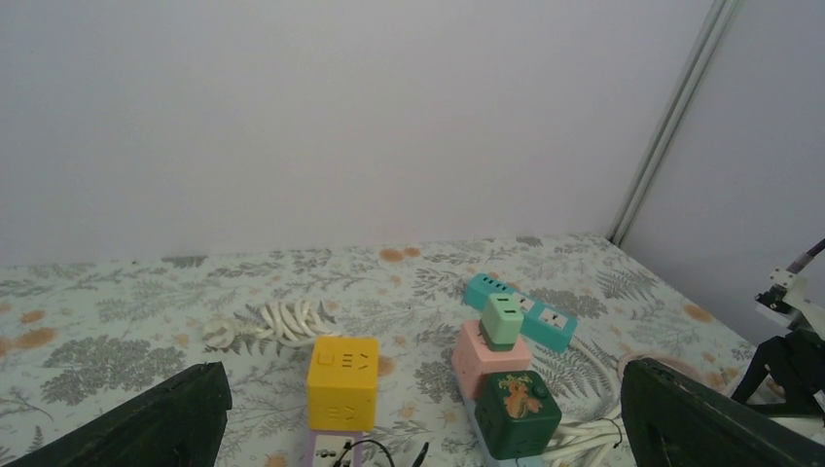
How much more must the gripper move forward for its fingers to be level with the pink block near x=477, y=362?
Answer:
25.2 cm
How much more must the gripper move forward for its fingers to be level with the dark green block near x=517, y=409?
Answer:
19.6 cm
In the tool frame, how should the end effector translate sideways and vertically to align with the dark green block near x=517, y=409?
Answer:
right by 8.5 cm, down by 22.2 cm
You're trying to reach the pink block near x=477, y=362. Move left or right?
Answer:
right
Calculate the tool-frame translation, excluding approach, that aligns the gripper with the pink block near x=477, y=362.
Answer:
right by 5.7 cm, down by 22.0 cm
